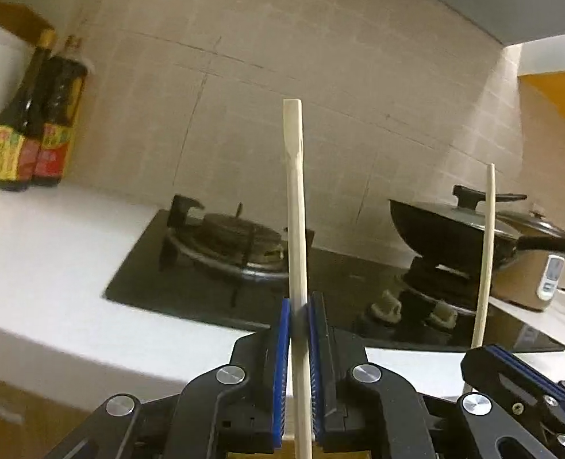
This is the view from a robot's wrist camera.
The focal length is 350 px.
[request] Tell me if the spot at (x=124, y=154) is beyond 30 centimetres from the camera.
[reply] yes
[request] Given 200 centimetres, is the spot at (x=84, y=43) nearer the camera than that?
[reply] yes
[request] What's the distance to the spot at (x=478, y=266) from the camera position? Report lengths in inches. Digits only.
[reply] 22.2
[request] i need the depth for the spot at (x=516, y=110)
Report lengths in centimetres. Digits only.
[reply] 92.3
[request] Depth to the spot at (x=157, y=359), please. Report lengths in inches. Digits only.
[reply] 9.0
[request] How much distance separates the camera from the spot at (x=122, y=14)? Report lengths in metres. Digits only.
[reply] 0.639
